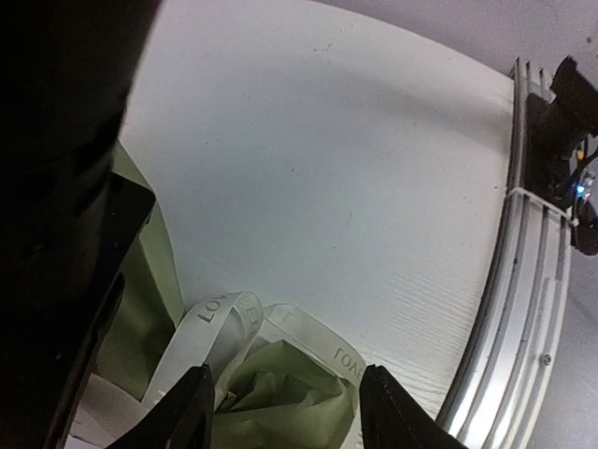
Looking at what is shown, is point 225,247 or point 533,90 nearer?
point 225,247

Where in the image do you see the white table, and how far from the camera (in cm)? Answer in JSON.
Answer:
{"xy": [327, 140], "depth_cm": 33.2}

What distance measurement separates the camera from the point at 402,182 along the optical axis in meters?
0.308

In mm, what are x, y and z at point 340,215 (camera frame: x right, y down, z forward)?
(46, -3, 292)

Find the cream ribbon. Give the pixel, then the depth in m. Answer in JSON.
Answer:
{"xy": [224, 318], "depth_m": 0.185}

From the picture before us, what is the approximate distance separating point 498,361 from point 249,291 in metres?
0.227

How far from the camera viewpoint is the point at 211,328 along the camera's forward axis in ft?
0.586

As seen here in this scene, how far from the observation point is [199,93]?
370 millimetres

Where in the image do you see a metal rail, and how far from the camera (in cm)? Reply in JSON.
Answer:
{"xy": [523, 281], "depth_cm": 24.8}

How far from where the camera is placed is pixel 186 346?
16.8 cm

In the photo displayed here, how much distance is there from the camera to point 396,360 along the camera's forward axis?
0.233 metres

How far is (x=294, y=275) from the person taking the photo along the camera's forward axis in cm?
26.6

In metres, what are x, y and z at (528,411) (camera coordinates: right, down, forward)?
(0.209, 0.169, 0.190)

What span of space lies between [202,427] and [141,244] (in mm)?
113

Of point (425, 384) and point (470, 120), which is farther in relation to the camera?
point (470, 120)

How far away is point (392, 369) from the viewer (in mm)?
228

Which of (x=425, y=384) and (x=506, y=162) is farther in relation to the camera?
(x=506, y=162)

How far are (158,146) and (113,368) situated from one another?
250 mm

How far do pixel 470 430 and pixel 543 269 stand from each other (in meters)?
0.174

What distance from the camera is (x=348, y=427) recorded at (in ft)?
0.512
